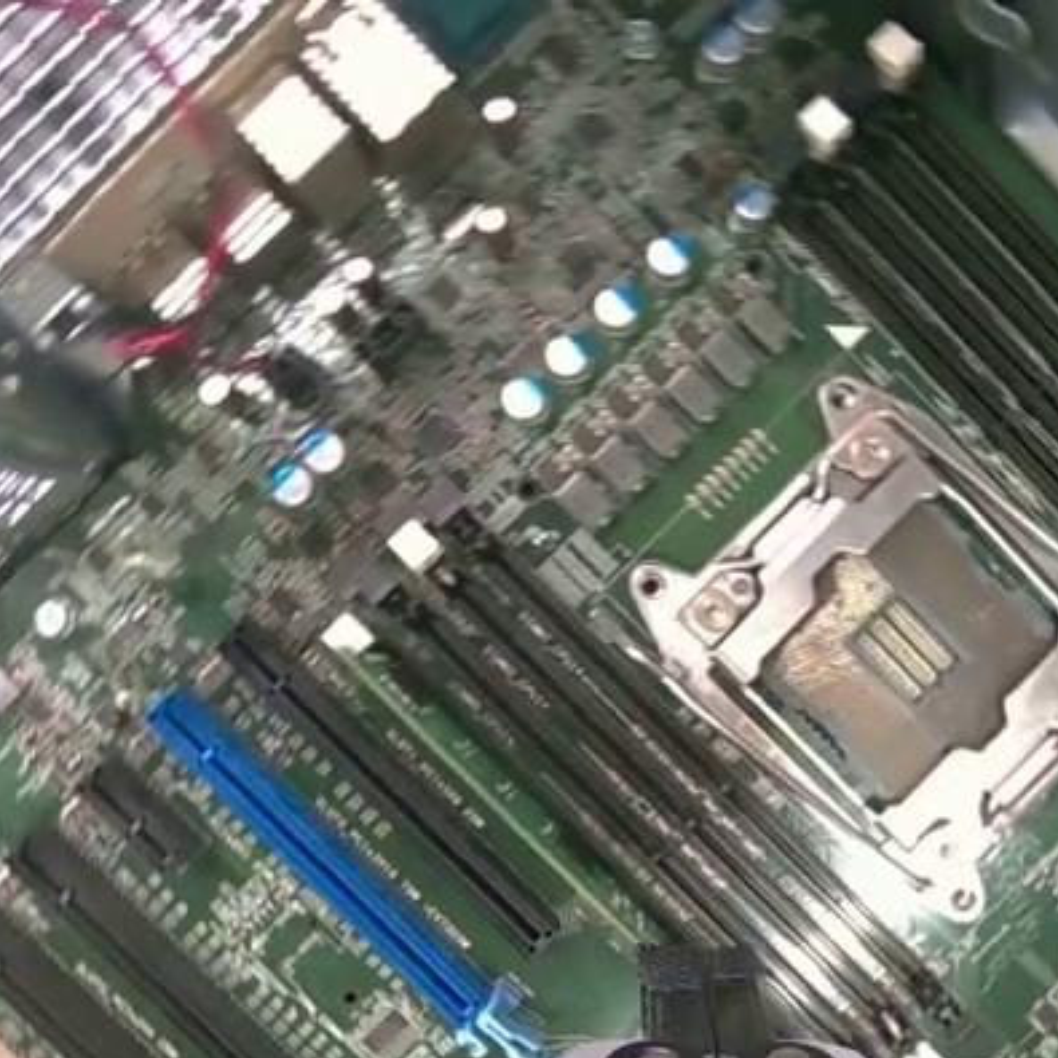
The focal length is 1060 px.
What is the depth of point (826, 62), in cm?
22.1
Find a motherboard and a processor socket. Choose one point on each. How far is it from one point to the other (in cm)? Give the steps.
Motherboard: pixel (668, 507), depth ≈ 22.3 cm
Processor socket: pixel (901, 641), depth ≈ 22.2 cm
Gap in the image plane ≈ 5.7 cm
Depth gap = 22.3 − 22.2 = 0.1 cm
Distance = √(gap in the image plane² + depth gap²) = √(5.7² + 0.1²) = 5.7 cm
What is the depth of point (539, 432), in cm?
22.1
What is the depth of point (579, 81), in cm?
22.0
